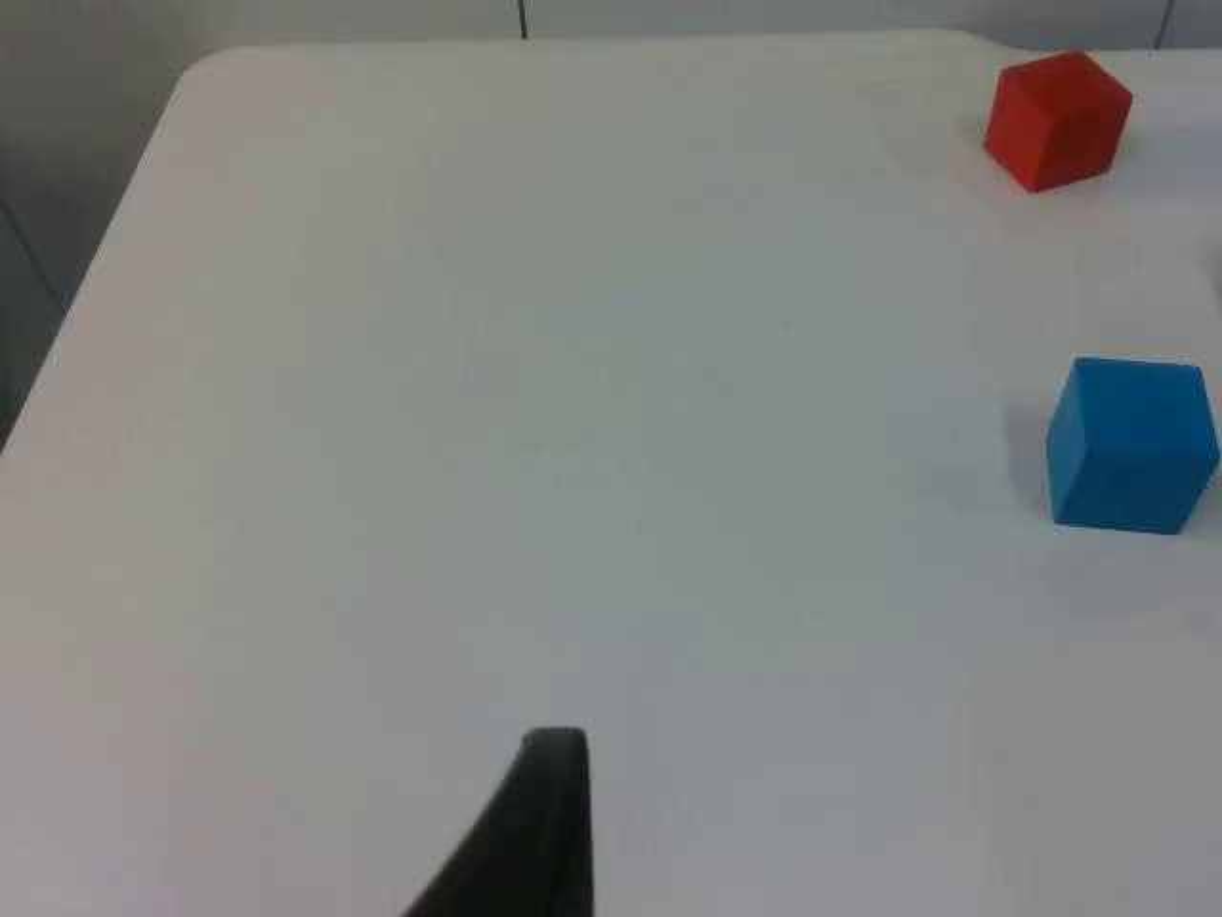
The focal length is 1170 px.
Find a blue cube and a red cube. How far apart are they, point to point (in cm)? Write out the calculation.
Blue cube: pixel (1131, 430), depth ~ 45.2 cm
Red cube: pixel (1058, 115), depth ~ 59.4 cm
Difference in the image plane ~ 16.6 cm
Depth difference = 59.4 - 45.2 = 14.2 cm
Total distance = sqrt(difference in the image plane**2 + depth difference**2) = sqrt(16.6**2 + 14.2**2) = 21.8 cm
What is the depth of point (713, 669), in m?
0.45
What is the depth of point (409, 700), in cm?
44.2
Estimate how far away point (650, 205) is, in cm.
63.5
